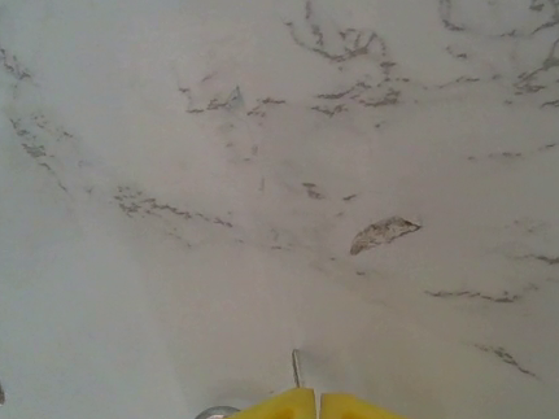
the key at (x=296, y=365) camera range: 109 millimeters.
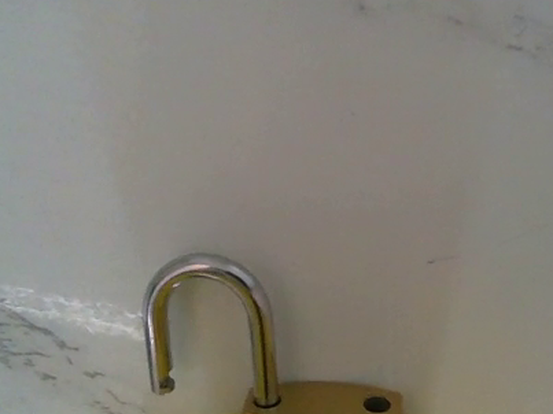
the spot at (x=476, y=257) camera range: 78 millimeters.
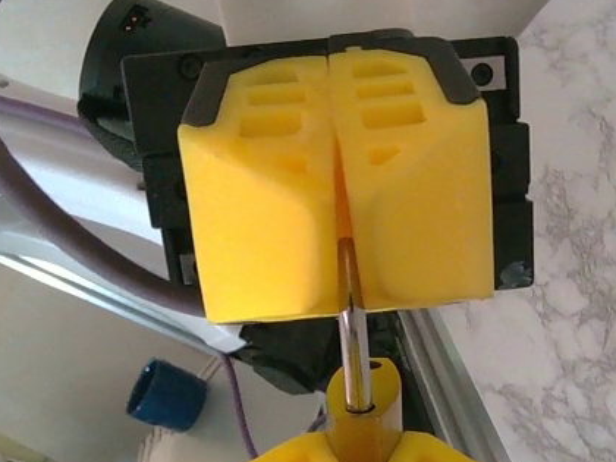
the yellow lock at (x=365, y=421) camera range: 80 millimeters.
